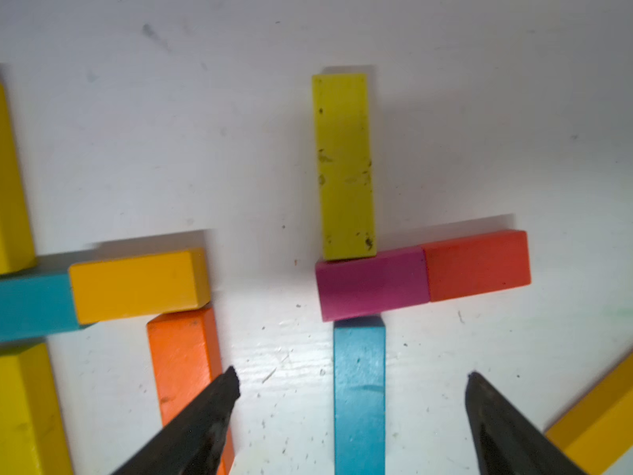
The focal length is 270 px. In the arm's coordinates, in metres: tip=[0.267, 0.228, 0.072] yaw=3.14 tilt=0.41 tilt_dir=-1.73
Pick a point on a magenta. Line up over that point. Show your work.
Magenta: at (372, 286)
Going straight down, the gripper lands at: (339, 331)
Gap right in the picture ≈ 0.018 m
Gap up in the picture ≈ 0.022 m
Picture right, in the arm's axes = (cos(yaw), sin(yaw)) = (cos(3.14), sin(3.14)) = (-1.000, 0.002)
Picture up, in the arm's axes = (-sin(yaw), cos(yaw)) = (-0.002, -1.000)
Move = gap right * picture right + gap up * picture up = 0.018 * (-1.000, 0.002) + 0.022 * (-0.002, -1.000) = (-0.018, -0.022) m
Target = tip + move = (0.267, 0.228) + (-0.018, -0.022) = (0.249, 0.206) m
Distance to move = sqrt((-0.018)^2 + (-0.022)^2) = 0.028 m
Lined up before moving (within 0.02 m)? 0.028 >= 0.02, so no
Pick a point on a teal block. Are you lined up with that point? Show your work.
Teal block: at (359, 431)
Going straight down, the gripper lands at: (339, 331)
Gap right in the picture ≈ 0.012 m
Gap up in the picture ≈ -0.054 m
Picture right, in the arm's axes = (cos(yaw), sin(yaw)) = (cos(3.14), sin(3.14)) = (-1.000, 0.002)
Picture up, in the arm's axes = (-sin(yaw), cos(yaw)) = (-0.002, -1.000)
Move = gap right * picture right + gap up * picture up = 0.012 * (-1.000, 0.002) + (-0.054) * (-0.002, -1.000) = (-0.012, 0.054) m
Target = tip + move = (0.267, 0.228) + (-0.012, 0.054) = (0.255, 0.282) m
Distance to move = sqrt((-0.012)^2 + 0.054^2) = 0.055 m
Lined up (within 0.02 m)? 0.055 >= 0.02, so no
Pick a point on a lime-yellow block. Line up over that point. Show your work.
Lime-yellow block: at (346, 165)
Going straight down, the gripper lands at: (339, 331)
Gap right in the picture ≈ 0.004 m
Gap up in the picture ≈ 0.081 m
Picture right, in the arm's axes = (cos(yaw), sin(yaw)) = (cos(3.14), sin(3.14)) = (-1.000, 0.002)
Picture up, in the arm's axes = (-sin(yaw), cos(yaw)) = (-0.002, -1.000)
Move = gap right * picture right + gap up * picture up = 0.004 * (-1.000, 0.002) + 0.081 * (-0.002, -1.000) = (-0.004, -0.081) m
Target = tip + move = (0.267, 0.228) + (-0.004, -0.081) = (0.263, 0.147) m
Distance to move = sqrt((-0.004)^2 + (-0.081)^2) = 0.081 m
Lined up before moving (within 0.02 m)? 0.081 >= 0.02, so no
